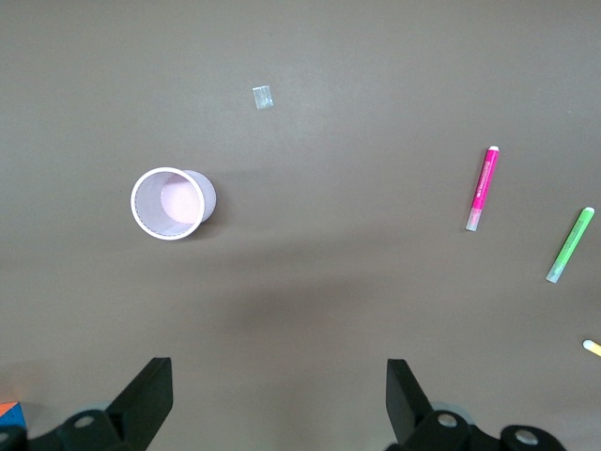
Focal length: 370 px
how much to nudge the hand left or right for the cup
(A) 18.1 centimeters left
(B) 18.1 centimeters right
(A) 18.1 centimeters left
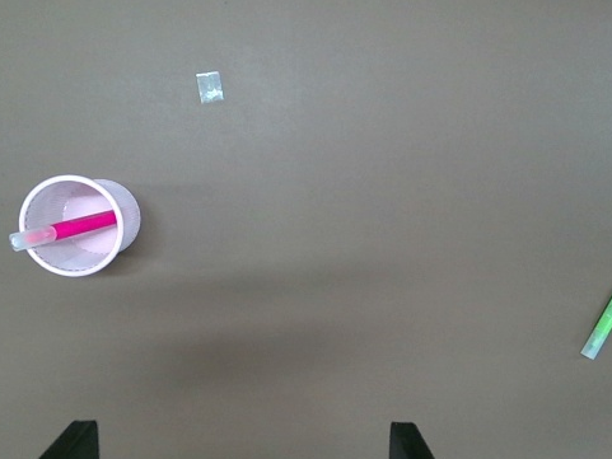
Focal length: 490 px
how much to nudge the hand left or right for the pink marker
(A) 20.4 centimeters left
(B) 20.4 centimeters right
(A) 20.4 centimeters left
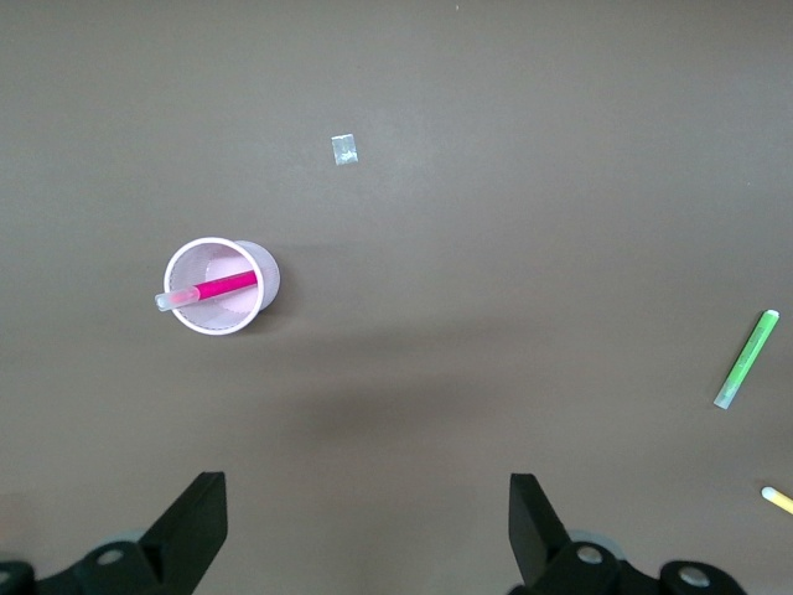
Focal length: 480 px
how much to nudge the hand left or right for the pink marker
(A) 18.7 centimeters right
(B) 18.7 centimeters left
(B) 18.7 centimeters left
